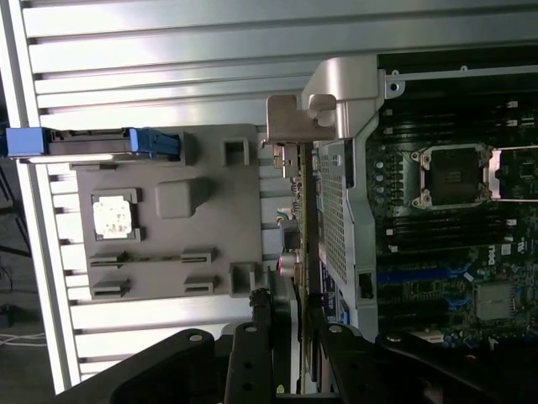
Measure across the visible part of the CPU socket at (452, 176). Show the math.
Actual span ~ 8.1 cm
Edge pixels: (419, 176), (487, 176)
Span in pixels = 487 - 419 = 68 px
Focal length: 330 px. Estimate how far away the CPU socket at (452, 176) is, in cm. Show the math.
Depth = focal length * actual span / span in pixels = 330 * 8.1 / 68 = 39.3 cm
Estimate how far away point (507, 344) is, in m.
0.420
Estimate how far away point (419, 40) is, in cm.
39.2
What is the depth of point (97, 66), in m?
0.388
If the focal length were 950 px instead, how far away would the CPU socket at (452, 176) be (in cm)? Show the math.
Depth = focal length * actual span / span in pixels = 950 * 8.1 / 68 = 113.2 cm
